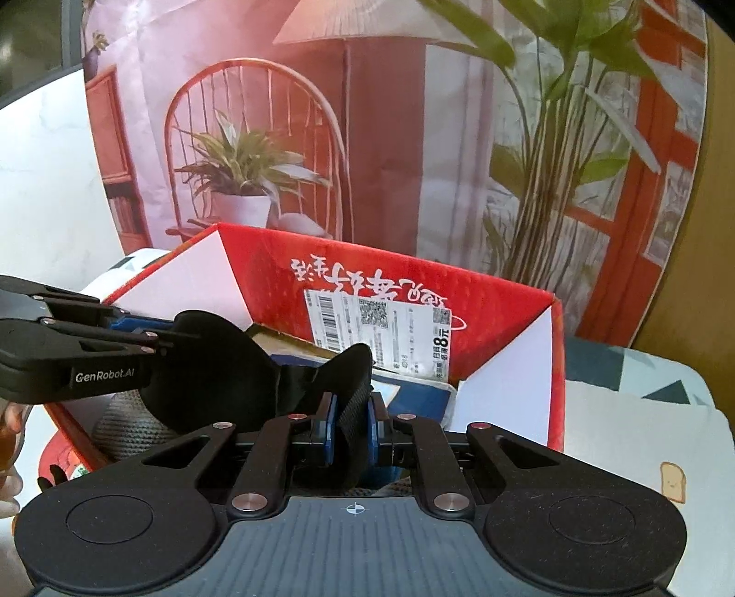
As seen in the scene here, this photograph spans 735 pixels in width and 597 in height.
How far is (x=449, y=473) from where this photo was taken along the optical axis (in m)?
0.065

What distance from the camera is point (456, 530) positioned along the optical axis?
0.159 ft

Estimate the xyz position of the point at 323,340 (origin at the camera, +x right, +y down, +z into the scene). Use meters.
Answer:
(-0.026, 0.019, 0.321)

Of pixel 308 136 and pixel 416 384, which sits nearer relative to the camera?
pixel 416 384

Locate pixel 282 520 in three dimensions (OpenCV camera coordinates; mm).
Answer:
(-12, 35, 52)

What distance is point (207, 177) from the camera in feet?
1.876

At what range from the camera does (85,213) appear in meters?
0.821

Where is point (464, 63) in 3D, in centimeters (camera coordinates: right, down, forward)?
(13.8, -31.3, 31.5)

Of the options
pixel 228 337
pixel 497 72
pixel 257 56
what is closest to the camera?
pixel 228 337

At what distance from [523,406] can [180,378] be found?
0.673 ft

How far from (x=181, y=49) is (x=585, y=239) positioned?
725mm

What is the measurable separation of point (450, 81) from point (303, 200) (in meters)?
0.299

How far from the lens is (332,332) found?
0.310 m

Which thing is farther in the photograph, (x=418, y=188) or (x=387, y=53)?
(x=418, y=188)

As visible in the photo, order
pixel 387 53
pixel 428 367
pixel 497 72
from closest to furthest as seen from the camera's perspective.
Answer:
pixel 428 367 → pixel 497 72 → pixel 387 53

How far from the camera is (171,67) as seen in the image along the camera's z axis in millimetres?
439

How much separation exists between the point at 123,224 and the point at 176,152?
0.337 meters

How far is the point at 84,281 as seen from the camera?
3.024 ft

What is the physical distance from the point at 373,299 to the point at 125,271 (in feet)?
1.597

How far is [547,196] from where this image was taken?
0.374 meters

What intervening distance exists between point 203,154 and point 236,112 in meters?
0.118

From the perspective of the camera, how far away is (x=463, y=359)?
0.852 feet

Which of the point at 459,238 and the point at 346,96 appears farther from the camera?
the point at 459,238
